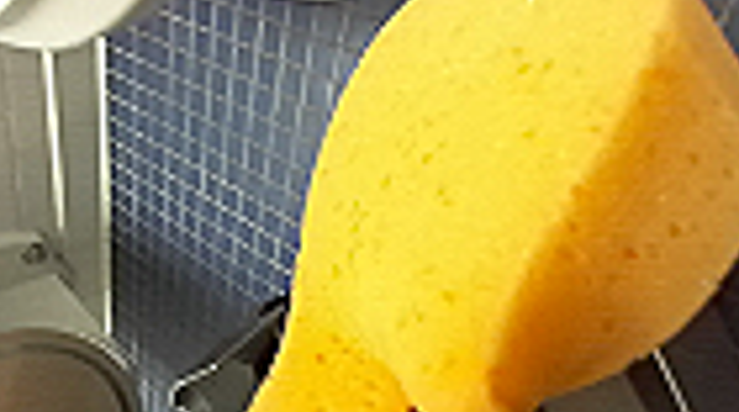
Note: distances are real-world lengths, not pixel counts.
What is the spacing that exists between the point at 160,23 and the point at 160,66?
80 mm

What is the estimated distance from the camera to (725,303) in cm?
49.5

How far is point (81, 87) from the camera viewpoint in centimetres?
101.5

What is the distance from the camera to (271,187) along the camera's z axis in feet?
2.758

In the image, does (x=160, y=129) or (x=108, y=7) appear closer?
(x=108, y=7)

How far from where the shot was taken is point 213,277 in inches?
39.72

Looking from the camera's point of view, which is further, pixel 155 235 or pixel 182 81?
pixel 155 235

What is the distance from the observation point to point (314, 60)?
0.720 metres

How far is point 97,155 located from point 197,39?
1.512 ft

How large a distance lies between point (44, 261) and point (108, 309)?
0.305 meters

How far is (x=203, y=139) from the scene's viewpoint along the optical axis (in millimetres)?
909

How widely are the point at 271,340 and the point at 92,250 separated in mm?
843

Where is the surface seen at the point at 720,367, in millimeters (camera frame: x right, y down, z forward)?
(274, 126, 349)

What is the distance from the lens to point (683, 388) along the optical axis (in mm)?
281

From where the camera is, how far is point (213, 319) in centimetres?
105.1

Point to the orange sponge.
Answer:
[530, 203]

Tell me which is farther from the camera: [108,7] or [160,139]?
[160,139]

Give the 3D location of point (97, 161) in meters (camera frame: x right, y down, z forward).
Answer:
(-0.648, -0.107, 1.110)
